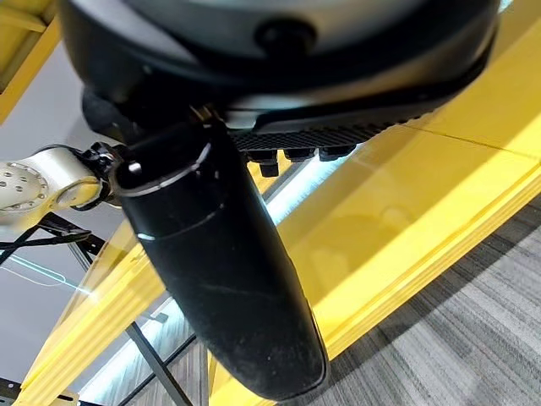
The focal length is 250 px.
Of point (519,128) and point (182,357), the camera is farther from point (182,357).
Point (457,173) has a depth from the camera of 0.491 metres.
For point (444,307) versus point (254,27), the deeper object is point (444,307).
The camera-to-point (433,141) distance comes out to 0.576 metres.
